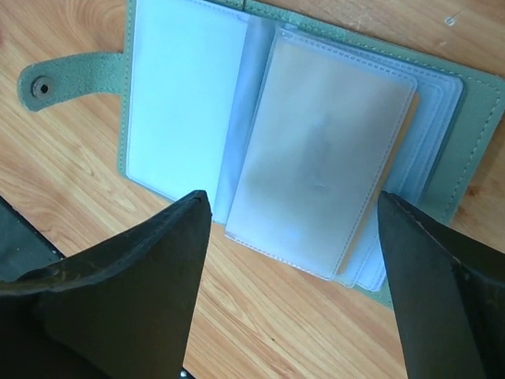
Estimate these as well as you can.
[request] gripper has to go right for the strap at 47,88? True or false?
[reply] false
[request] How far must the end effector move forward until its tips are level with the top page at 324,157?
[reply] about 15 mm
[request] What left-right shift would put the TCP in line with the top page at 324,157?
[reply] right by 17 mm
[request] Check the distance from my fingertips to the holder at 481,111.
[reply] about 77 mm
